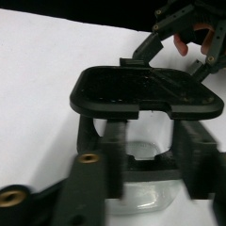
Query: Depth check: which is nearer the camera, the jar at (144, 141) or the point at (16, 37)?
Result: the jar at (144, 141)
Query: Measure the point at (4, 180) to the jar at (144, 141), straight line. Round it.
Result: 13 cm
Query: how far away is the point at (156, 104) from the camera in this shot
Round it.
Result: 9 cm
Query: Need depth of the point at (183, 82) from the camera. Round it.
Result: 13 cm
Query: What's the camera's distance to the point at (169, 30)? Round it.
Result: 23 cm
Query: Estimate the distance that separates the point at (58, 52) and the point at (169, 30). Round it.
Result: 17 cm
